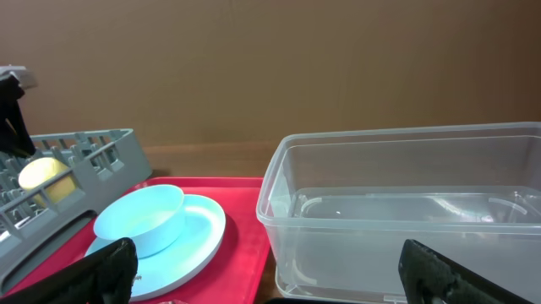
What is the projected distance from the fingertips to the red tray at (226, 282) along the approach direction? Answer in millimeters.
The red tray at (226, 282): 142 millimeters.

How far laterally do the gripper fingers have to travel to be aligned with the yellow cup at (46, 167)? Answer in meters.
About 0.329 meters left, I think.

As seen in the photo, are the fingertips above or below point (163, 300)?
The fingertips appear above point (163, 300) in the photo.

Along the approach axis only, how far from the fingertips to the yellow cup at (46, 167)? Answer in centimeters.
Estimated 27.9 centimeters.

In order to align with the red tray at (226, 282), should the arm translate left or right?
My answer: left.

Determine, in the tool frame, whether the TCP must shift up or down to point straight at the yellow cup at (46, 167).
The gripper should go down.

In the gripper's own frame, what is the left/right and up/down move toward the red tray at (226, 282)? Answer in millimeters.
You'd move 47 millimeters left and 186 millimeters down.

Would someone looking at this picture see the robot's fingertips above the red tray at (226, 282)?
Yes.

